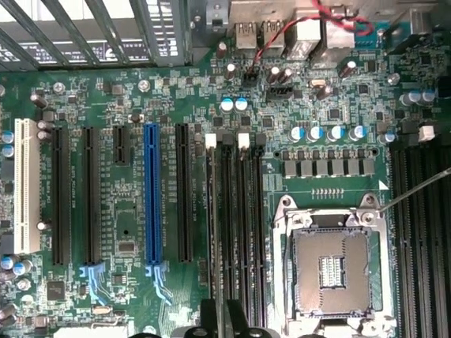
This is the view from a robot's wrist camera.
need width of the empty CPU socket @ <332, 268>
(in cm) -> 4.6
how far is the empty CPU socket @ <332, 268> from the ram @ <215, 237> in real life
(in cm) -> 8.1
